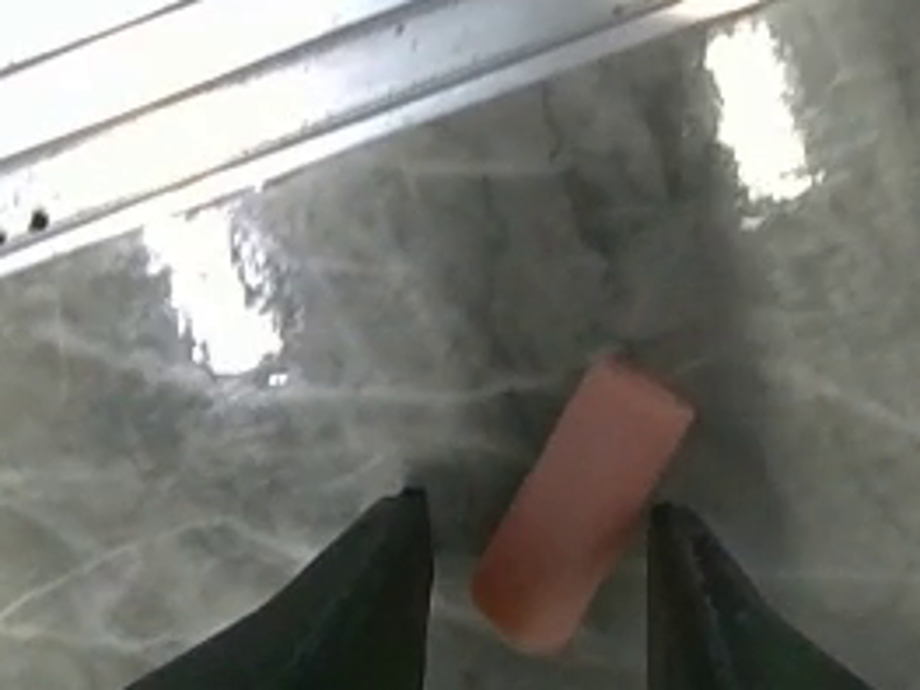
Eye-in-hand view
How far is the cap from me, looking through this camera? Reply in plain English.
Close to 14 centimetres.
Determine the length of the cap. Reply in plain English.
It comes to about 3 centimetres.
